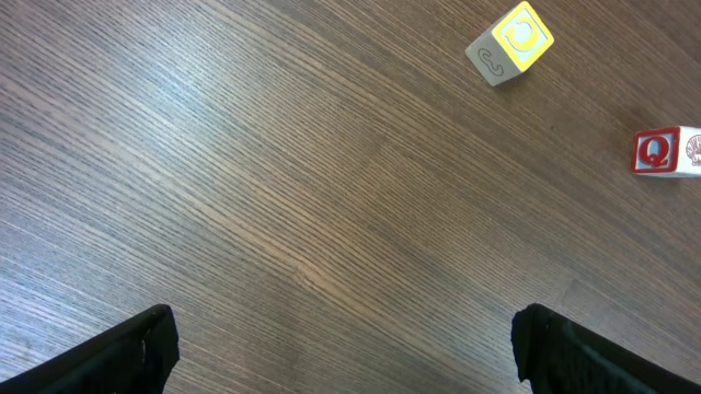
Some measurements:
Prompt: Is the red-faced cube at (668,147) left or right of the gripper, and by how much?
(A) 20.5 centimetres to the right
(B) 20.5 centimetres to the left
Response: A

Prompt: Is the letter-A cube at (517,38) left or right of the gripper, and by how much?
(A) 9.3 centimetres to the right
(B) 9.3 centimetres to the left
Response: A

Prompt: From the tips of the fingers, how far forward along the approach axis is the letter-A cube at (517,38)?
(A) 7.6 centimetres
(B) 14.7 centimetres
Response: B

